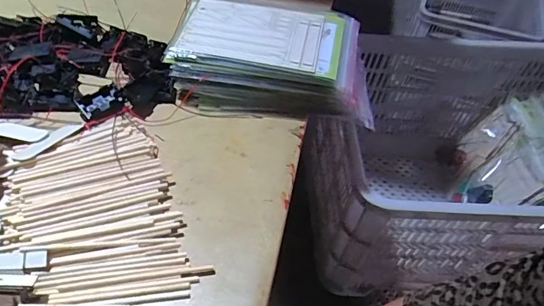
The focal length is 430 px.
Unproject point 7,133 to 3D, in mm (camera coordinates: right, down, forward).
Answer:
(-323, -25, 496)

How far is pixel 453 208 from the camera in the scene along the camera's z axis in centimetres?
63.9

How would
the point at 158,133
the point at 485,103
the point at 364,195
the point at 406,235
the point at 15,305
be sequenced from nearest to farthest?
the point at 15,305
the point at 158,133
the point at 364,195
the point at 406,235
the point at 485,103

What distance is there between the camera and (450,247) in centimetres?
74.1

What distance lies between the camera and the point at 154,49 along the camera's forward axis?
600mm

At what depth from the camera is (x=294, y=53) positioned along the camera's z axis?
1.828 feet

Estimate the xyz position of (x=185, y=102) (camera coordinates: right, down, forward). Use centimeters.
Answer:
(-11.5, -6.7, 56.9)

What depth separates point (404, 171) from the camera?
1094 mm

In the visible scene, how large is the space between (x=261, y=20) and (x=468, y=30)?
1.35 metres

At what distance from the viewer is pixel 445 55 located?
2.993ft

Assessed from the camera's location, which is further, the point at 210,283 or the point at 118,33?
the point at 118,33

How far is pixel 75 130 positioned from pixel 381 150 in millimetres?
783

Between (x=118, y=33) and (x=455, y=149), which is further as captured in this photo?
(x=455, y=149)

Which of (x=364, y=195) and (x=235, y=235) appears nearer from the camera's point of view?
(x=235, y=235)

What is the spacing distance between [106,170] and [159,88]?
0.496ft

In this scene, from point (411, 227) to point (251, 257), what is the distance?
0.34 metres

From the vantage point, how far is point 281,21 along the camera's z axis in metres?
0.61

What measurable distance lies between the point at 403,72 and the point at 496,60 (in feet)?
0.59

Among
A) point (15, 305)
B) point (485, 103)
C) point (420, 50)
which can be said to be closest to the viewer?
point (15, 305)

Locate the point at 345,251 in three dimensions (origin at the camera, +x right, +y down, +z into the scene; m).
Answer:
(0.126, 0.173, 0.766)

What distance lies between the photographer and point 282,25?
1.985 ft

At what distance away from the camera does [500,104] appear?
101.7 centimetres

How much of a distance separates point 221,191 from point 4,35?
0.42 metres
